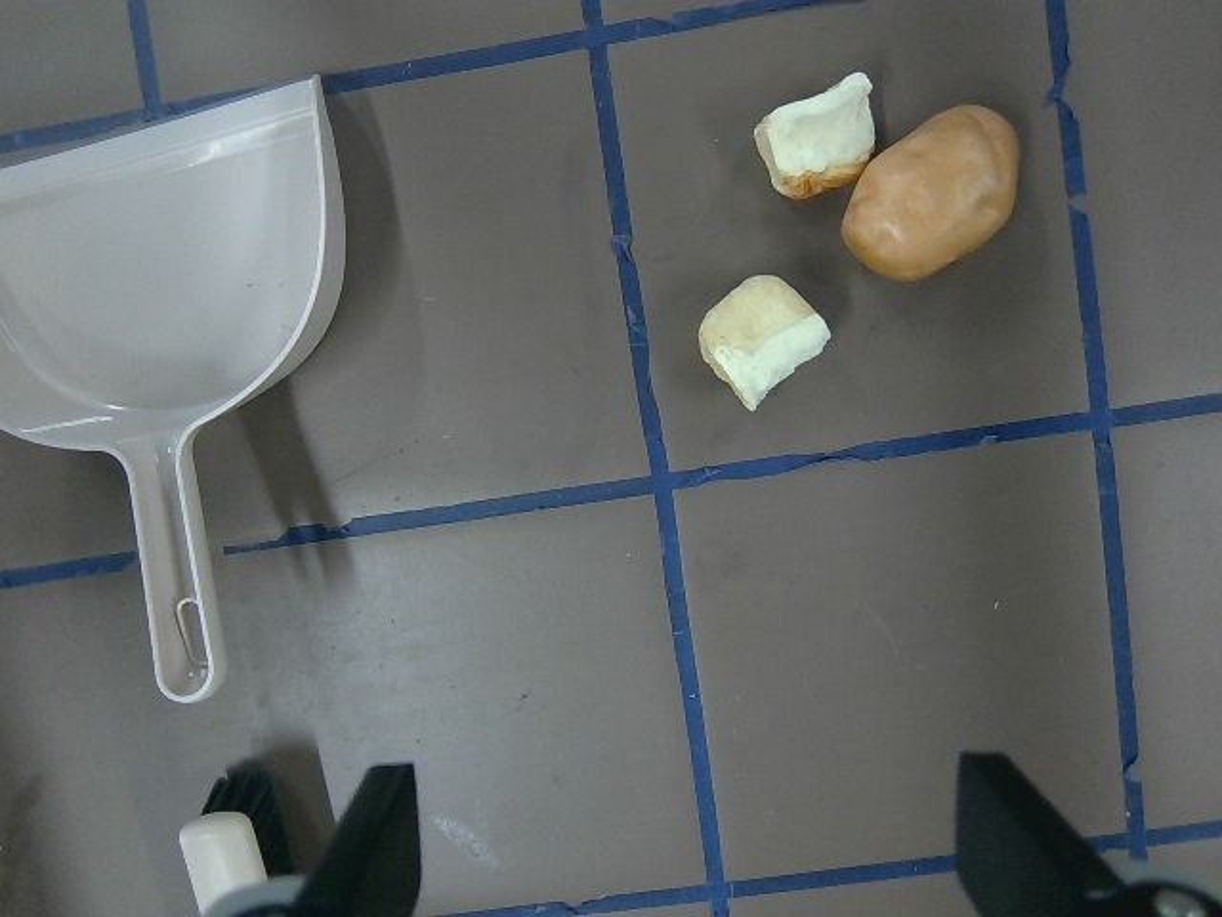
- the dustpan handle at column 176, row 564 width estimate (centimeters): 3.1
